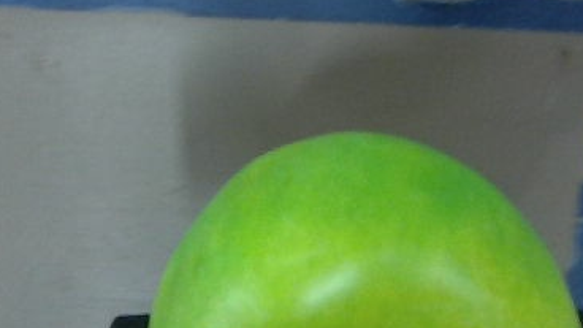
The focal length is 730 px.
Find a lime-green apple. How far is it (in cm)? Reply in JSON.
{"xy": [358, 297], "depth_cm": 12.1}
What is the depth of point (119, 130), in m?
0.214
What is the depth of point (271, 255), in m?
0.127
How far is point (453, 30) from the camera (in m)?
0.210
